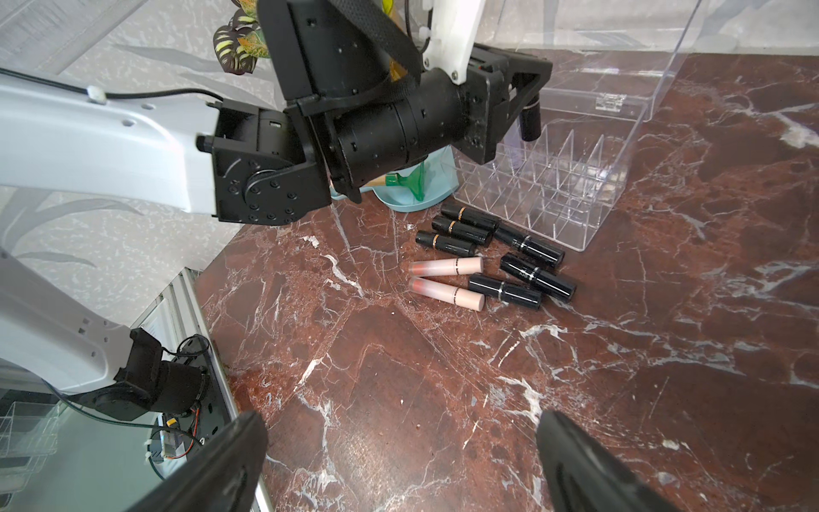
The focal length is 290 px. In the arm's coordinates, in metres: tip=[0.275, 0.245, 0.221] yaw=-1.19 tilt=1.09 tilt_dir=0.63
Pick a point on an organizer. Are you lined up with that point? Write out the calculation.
Organizer: pixel (530, 198)
Where the gripper would land if it went straight down: (502, 445)
Offset right in the image ≈ 0.078 m
Offset up in the image ≈ 0.246 m
Image right, in the arm's axes = (cos(yaw), sin(yaw)) = (cos(-1.19), sin(-1.19)) = (0.372, -0.928)
Image up, in the arm's axes = (-sin(yaw), cos(yaw)) = (0.928, 0.372)
Move = offset right × image right + offset up × image up = 0.078 × (0.372, -0.928) + 0.246 × (0.928, 0.372) = (0.257, 0.019) m
Goal = tip + move = (0.275, 0.245) + (0.257, 0.019) = (0.532, 0.264) m
Length of the move = √(0.257² + 0.019²) = 0.258 m
Lined up (within 0.02 m)? 0.258 ≥ 0.02, so no
